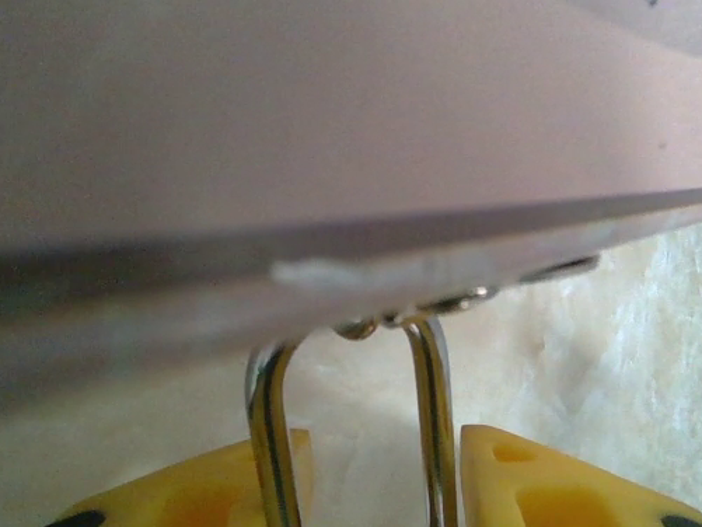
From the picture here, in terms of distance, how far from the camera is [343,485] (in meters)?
0.137

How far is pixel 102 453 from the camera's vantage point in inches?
3.83

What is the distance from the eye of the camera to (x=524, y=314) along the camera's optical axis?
199 millimetres

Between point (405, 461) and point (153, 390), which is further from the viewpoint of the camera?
point (405, 461)

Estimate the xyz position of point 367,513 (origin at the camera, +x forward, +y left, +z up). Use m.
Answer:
(0.143, -0.004, -0.064)

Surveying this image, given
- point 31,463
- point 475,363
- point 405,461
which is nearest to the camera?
point 31,463

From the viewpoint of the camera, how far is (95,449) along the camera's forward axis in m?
0.096

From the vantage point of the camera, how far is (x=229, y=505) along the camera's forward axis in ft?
0.239

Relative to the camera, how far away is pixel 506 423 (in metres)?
0.191

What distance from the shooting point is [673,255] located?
0.329m

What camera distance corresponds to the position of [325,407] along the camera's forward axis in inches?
5.21

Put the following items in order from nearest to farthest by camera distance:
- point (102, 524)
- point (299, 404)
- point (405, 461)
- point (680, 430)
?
1. point (102, 524)
2. point (299, 404)
3. point (405, 461)
4. point (680, 430)

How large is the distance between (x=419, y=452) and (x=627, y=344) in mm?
167

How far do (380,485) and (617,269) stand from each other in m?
0.177

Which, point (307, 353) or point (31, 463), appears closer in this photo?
point (31, 463)

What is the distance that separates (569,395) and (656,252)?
0.129 metres

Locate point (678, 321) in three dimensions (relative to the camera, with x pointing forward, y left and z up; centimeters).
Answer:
(33.6, -20.7, -3.7)

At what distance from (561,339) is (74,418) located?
18.2 centimetres

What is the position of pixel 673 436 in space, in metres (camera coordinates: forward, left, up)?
(0.329, -0.198, -0.106)

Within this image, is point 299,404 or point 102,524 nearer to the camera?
point 102,524

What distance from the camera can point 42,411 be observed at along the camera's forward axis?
9.1 cm

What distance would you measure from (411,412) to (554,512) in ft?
0.276

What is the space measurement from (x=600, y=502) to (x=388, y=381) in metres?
0.083
